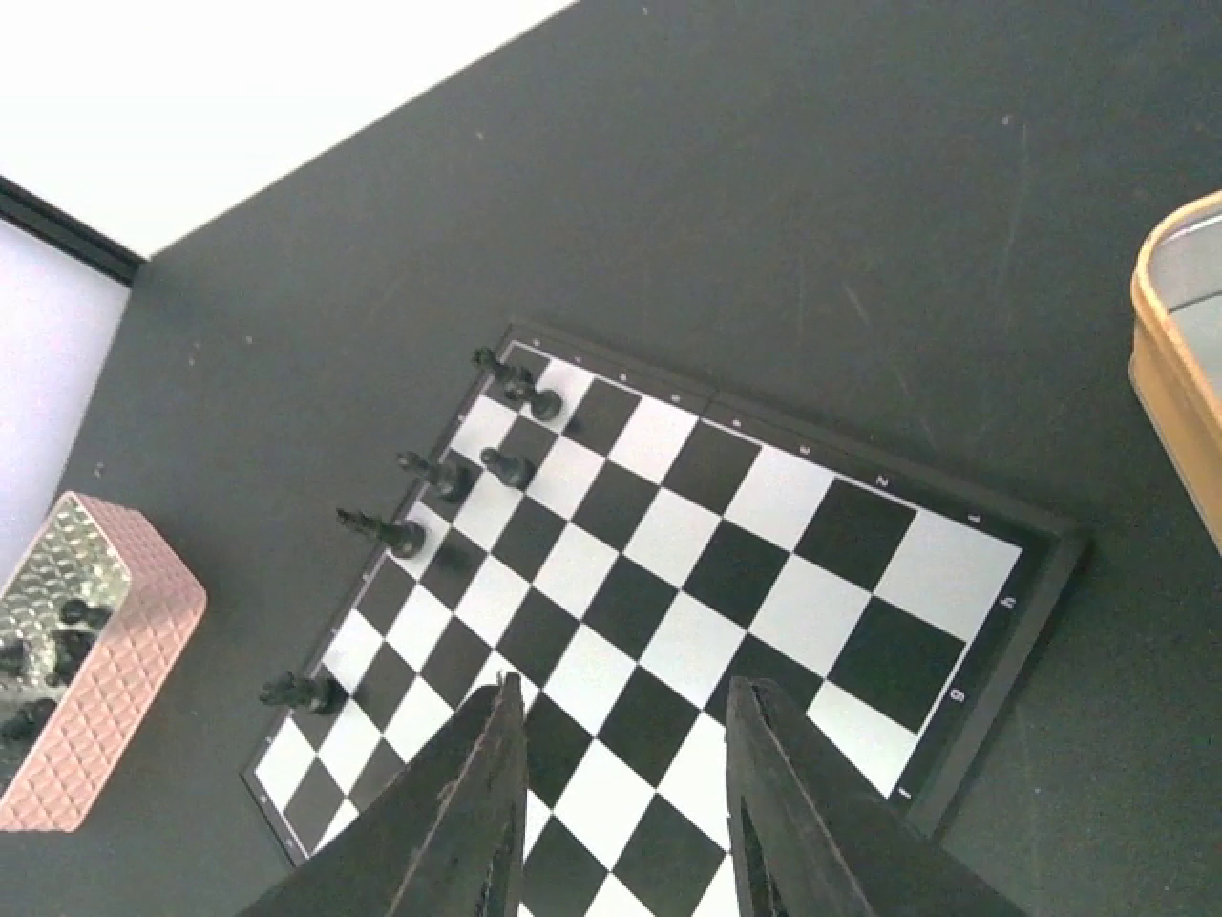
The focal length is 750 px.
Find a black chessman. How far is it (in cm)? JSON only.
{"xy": [405, 539], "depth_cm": 36.1}
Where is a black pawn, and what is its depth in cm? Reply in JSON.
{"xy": [510, 469], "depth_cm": 34.0}
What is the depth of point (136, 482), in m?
0.61
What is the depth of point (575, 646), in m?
0.29
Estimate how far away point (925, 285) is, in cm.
29.0
